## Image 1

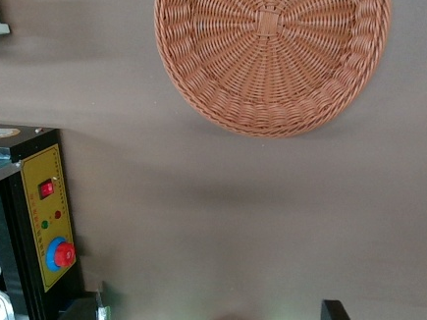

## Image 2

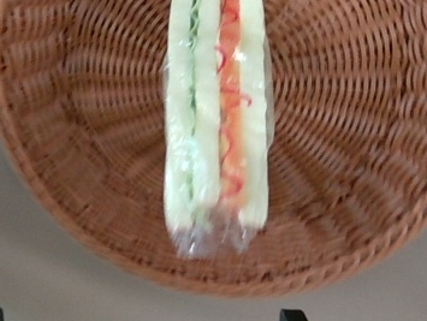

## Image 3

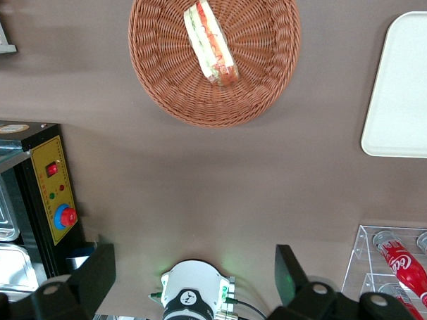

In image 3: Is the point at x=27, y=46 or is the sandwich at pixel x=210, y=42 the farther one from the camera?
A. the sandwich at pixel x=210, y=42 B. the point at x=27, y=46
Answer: B
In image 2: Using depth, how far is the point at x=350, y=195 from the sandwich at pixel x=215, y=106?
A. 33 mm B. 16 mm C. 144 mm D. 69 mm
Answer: C
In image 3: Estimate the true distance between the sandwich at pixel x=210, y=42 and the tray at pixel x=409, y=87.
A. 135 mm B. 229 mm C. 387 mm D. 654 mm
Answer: C
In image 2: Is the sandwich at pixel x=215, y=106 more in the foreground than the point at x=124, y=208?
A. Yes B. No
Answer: A
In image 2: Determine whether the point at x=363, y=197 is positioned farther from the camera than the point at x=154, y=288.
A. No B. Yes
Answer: A
